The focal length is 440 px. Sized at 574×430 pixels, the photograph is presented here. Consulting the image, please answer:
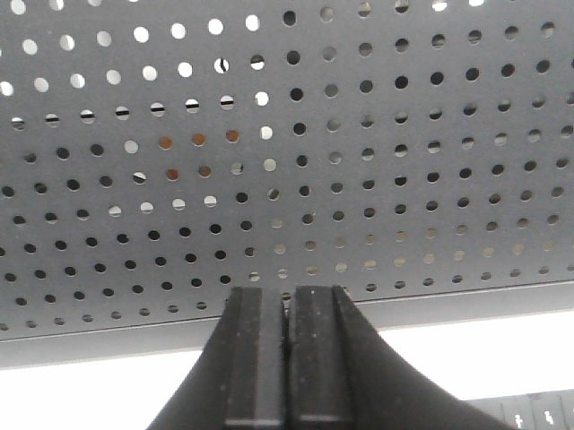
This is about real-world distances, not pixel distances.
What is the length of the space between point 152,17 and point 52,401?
8.51 inches

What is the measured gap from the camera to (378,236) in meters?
0.232

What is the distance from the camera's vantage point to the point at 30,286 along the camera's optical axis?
0.238 meters

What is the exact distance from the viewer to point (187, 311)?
0.814 ft

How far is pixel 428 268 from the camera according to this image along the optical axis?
242 mm

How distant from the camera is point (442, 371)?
0.816ft

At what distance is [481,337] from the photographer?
0.802ft

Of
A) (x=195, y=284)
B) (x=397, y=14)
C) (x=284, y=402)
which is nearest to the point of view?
(x=284, y=402)

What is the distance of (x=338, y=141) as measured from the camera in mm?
210

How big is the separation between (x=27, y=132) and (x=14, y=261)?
0.072 m

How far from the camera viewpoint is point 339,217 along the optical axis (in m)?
0.230

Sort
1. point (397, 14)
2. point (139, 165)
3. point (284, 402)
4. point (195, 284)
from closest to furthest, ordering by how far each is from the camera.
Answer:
point (284, 402), point (397, 14), point (139, 165), point (195, 284)

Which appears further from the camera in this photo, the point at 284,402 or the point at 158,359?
the point at 158,359

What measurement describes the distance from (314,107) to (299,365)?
0.473 ft

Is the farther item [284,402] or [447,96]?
[447,96]

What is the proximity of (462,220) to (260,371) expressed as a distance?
18.2 cm

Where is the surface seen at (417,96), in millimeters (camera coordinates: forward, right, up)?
(204, 60, 48)

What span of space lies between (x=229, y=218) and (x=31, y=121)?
9.9cm

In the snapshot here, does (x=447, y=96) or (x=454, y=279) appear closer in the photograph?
(x=447, y=96)

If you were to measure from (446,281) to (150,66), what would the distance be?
7.40 inches

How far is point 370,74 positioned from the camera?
0.652ft

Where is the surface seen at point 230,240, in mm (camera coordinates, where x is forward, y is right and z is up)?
(230, -28, -21)

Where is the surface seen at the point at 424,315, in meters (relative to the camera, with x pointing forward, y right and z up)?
(0.254, 0.079, -0.066)
